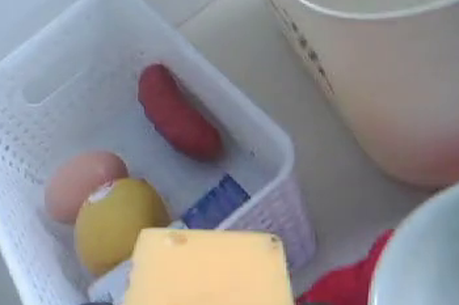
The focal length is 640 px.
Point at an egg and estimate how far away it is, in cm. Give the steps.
Position in the image: (91, 169)
Edge pixels: (47, 211), (113, 153)
Span in pixels = √((113 − 47)² + (211 − 153)²) = 88 px
Real span ≈ 5.7 cm
Depth = focal length × real span / span in pixels = 640 × 5.7 / 88 = 41.5 cm
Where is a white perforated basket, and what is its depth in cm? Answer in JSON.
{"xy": [58, 100], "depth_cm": 45.5}
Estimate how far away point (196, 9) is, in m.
0.515
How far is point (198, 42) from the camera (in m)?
0.498
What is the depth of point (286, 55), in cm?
45.2
